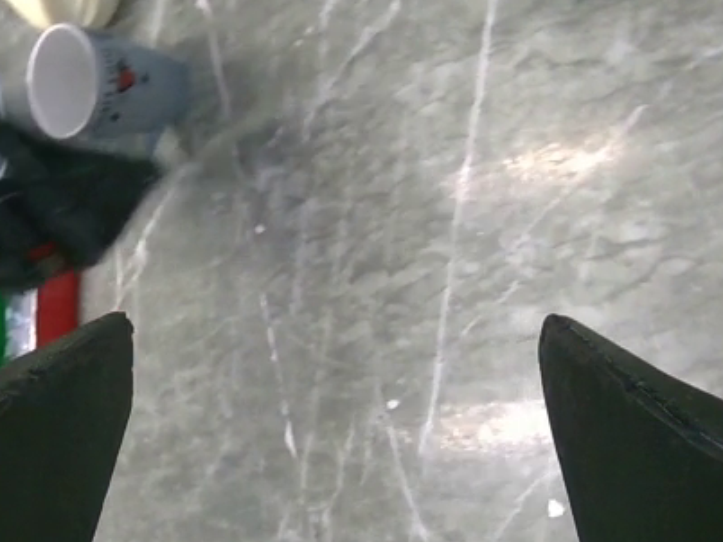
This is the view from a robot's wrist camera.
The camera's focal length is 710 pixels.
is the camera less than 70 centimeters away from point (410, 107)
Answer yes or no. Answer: yes
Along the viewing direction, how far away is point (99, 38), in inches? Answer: Roughly 16.3 inches.
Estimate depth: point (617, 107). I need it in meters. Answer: It's roughly 0.334 meters from the lens.
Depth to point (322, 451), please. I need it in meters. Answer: Point (322, 451) sits about 0.458 meters away.
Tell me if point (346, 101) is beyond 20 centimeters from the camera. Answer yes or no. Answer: yes
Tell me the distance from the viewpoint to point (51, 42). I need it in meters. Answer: The camera is 0.433 meters from point (51, 42).
